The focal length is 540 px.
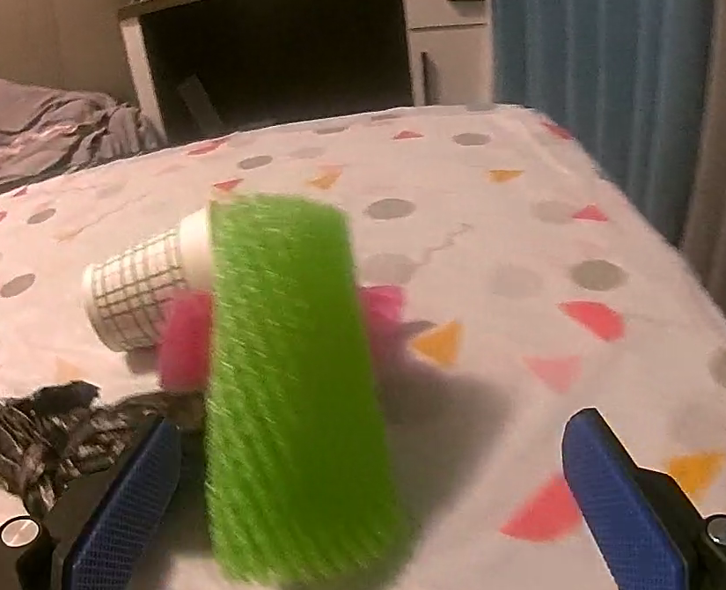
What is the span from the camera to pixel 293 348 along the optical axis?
159mm

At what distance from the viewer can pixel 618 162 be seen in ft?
2.09

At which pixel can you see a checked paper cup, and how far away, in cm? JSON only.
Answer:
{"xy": [136, 288], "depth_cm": 24.6}

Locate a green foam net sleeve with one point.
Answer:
[298, 390]

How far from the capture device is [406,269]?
31.4 cm

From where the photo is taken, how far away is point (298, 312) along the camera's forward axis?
16.3 cm

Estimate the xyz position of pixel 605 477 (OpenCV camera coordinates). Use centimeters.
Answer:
(4.4, 3.4, 8.9)

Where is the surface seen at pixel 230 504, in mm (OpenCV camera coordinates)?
(-39, 62, 149)

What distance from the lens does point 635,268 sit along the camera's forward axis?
0.946ft

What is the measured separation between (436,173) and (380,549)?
317 millimetres

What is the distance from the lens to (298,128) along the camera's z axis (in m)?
0.55

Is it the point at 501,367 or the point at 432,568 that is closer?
the point at 432,568

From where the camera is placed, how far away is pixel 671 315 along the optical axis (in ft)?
0.82

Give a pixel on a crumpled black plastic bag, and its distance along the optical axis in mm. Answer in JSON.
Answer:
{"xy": [39, 433], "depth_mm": 186}

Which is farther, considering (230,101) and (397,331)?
(230,101)

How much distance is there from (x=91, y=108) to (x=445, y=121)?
120.7 centimetres

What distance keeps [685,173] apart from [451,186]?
0.912 ft

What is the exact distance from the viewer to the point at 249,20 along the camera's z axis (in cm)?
137.9

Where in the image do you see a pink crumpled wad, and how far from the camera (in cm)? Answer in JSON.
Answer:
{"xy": [187, 343], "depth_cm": 17.9}

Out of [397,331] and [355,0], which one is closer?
[397,331]

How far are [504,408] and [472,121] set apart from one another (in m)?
0.36
